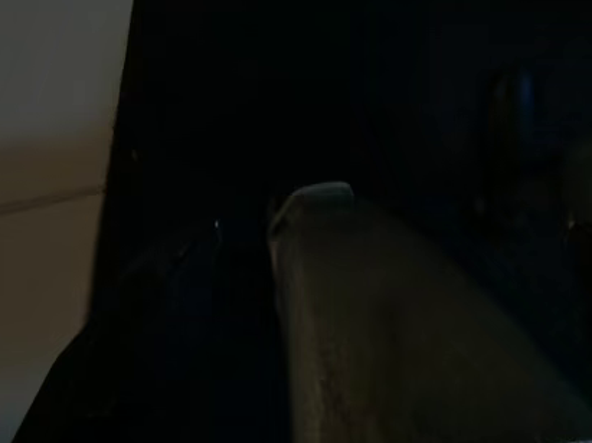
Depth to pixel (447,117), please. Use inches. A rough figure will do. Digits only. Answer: 23
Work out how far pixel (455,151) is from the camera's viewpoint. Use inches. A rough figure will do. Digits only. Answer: 23
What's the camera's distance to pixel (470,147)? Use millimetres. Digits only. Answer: 599
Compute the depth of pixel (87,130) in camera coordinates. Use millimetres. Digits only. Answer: 559
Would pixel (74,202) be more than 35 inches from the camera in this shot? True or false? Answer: false
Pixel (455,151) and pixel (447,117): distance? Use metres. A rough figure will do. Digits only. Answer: 0.04
